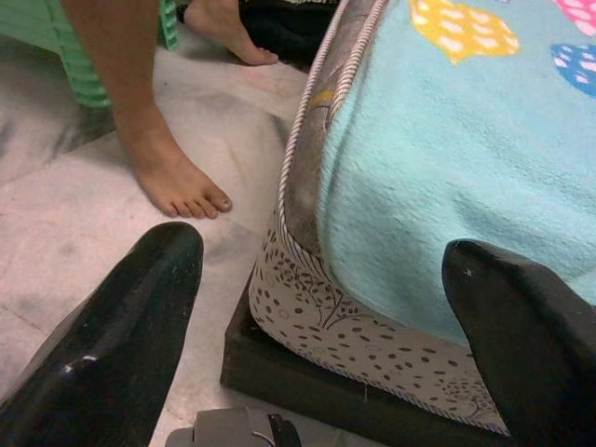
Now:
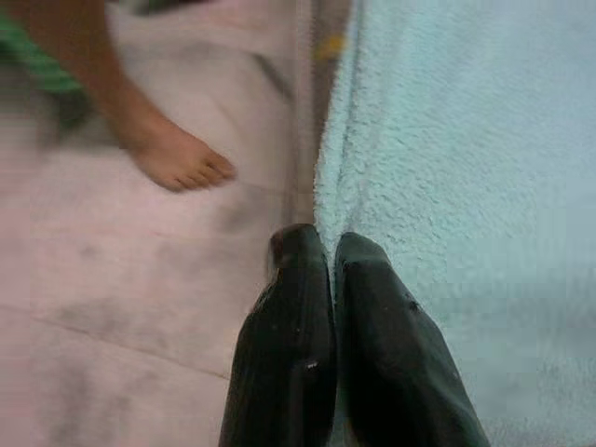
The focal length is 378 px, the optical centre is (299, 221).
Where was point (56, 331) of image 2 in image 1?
[9, 318]
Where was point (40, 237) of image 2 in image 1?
[27, 226]
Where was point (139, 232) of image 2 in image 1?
[122, 243]
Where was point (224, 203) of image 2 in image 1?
[210, 235]
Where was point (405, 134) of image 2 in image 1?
moved
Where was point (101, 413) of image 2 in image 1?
hidden
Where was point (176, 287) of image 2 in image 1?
hidden
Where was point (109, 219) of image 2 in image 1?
[98, 225]
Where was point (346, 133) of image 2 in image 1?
moved
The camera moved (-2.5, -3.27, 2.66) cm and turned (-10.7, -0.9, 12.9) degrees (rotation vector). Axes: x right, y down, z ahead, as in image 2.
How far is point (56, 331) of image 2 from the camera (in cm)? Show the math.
Same point in image 1: (9, 318)
Lens distortion: small
Corrected for the turn = (9, 318) rotated by (10.7, 0.9, -12.9) degrees = (50, 303)
Disparity in y = 303 − 331 = -28 px
Pixels from centre = 303 − 221 = 82 px
Depth = (focal length × move down − pixels from centre × move ahead) / disparity = (378 × (-3.27) − 82 × 2.66) / (-28) = (-1236.06 − 218.12) / (-28) = -1454.18 / (-28) = 51.9 cm
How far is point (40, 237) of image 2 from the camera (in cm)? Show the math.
Same point in image 1: (27, 226)
Lens distortion: small
Corrected for the turn = (27, 226) rotated by (10.7, 0.9, -12.9) degrees = (36, 216)
Disparity in y = 216 − 237 = -21 px
Pixels from centre = 216 − 221 = -5 px
Depth = (focal length × move down − pixels from centre × move ahead) / disparity = (378 × (-3.27) − (-5) × 2.66) / (-21) = (-1236.06 − (-13.3)) / (-21) = -1222.76 / (-21) = 58.2 cm
